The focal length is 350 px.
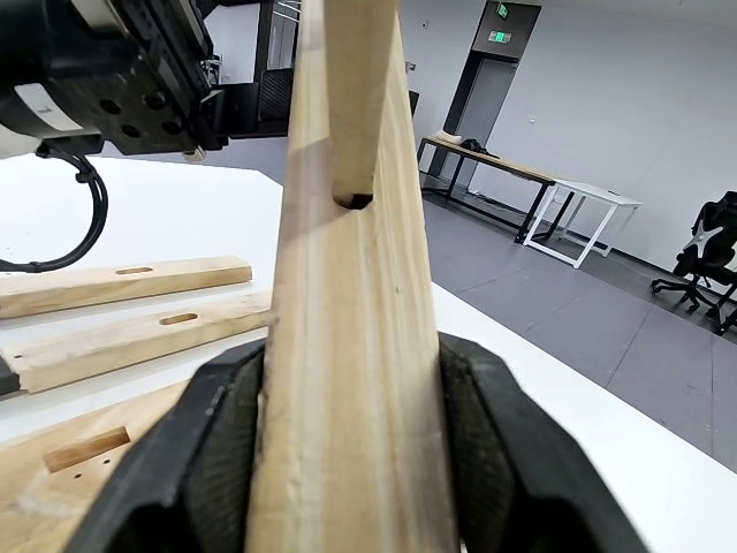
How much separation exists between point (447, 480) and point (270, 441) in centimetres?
3.7

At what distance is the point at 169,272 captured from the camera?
0.34 meters

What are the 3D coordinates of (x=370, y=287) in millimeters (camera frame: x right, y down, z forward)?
(2, -4, 91)

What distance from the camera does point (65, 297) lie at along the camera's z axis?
284 mm

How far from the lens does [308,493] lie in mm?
68

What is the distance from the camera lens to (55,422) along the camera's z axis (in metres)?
0.21

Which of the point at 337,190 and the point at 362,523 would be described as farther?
the point at 337,190

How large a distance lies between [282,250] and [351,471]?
0.188 feet

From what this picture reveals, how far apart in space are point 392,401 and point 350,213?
0.174 ft

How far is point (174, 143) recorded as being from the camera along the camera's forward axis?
16.2cm

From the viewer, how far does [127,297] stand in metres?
0.32

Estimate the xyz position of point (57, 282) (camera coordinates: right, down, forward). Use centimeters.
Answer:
(-24.9, -1.6, 28.3)

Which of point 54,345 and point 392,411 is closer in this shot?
point 392,411

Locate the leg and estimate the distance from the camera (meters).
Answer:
(344, 289), 0.090 meters

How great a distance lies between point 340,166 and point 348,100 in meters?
0.02

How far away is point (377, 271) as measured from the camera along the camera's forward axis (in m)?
0.09

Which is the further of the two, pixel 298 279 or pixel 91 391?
pixel 91 391

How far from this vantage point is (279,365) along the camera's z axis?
7.9 centimetres
